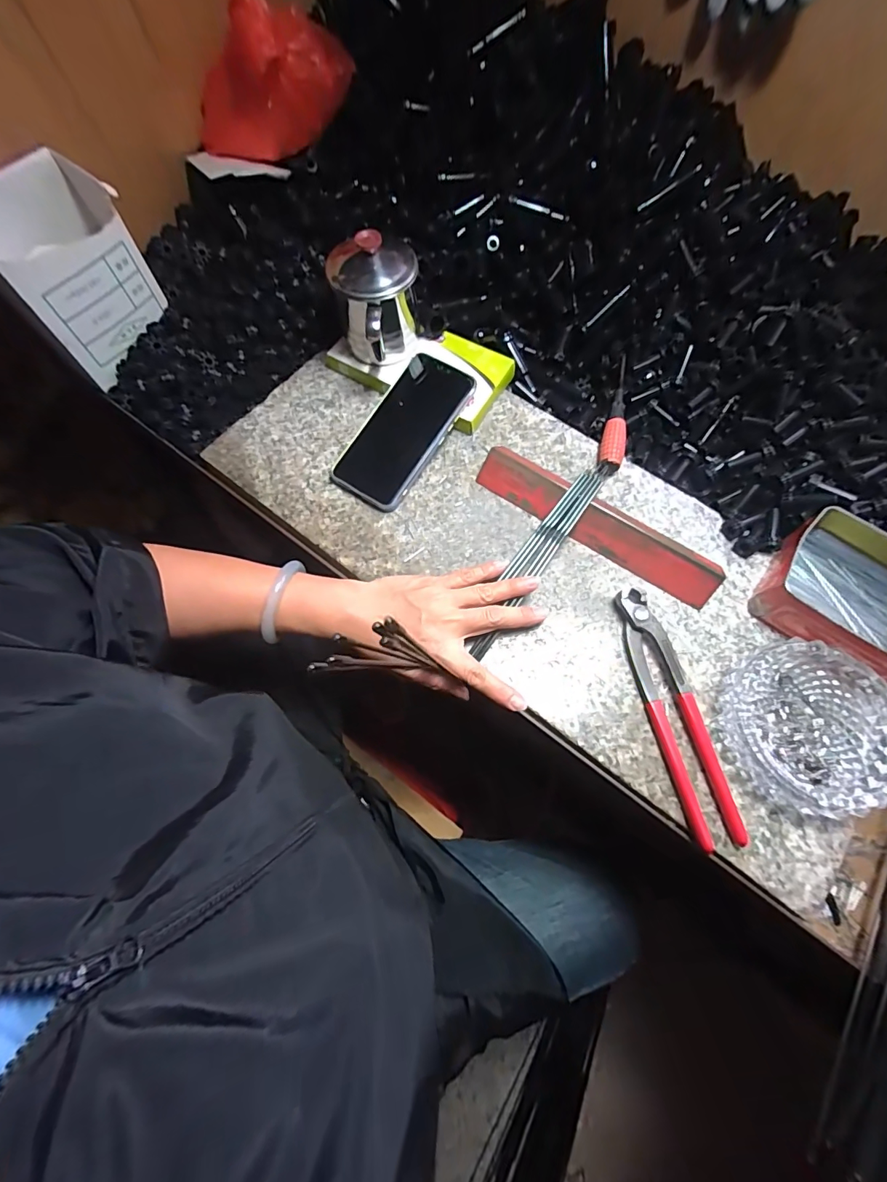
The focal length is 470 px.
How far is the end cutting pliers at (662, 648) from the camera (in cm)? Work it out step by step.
Edge pixels: (635, 589), (733, 845)
True size across the line of sight ≈ 21.4 cm
Apparent size = √((733 − 635)² + (845 − 589)²) = 274 px
Depth = focal length × true size ÷ apparent size = 470 × 21.4 ÷ 274 = 36.7 cm
